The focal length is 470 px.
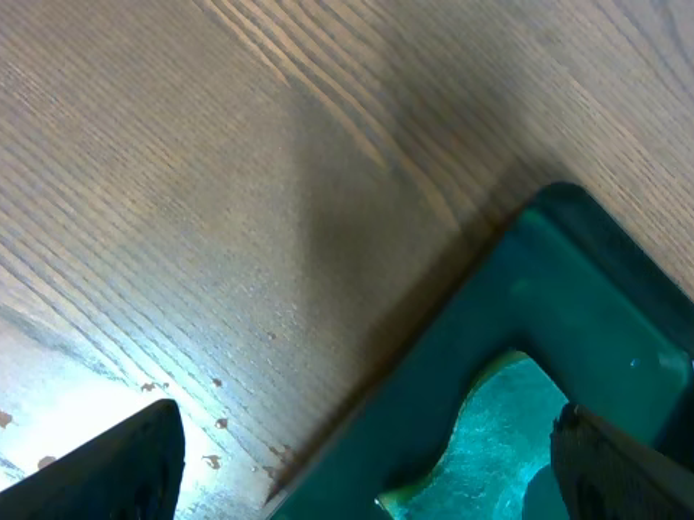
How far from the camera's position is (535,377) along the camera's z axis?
0.252 metres

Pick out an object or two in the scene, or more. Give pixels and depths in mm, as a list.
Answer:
- green sponge [482,434]: 250 mm
- small rectangular black tray [584,276]: 294 mm

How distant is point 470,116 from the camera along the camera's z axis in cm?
29.5

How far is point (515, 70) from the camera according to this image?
304 millimetres

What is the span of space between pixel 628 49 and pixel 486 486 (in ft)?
1.009

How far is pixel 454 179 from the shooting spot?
28.9cm

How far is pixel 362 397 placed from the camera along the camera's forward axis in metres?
0.267

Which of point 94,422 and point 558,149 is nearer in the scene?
point 94,422

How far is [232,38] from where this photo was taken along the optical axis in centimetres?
27.2

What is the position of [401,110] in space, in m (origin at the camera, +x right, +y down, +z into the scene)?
(0.033, -0.092, 0.287)

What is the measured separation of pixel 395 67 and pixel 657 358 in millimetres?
255

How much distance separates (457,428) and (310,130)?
7.39 inches

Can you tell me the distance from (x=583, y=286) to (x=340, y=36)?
21.8cm

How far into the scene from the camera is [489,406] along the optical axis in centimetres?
25.1

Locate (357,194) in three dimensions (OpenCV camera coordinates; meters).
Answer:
(0.007, -0.039, 0.278)

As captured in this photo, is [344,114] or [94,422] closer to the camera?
[94,422]

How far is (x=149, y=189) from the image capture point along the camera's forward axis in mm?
256
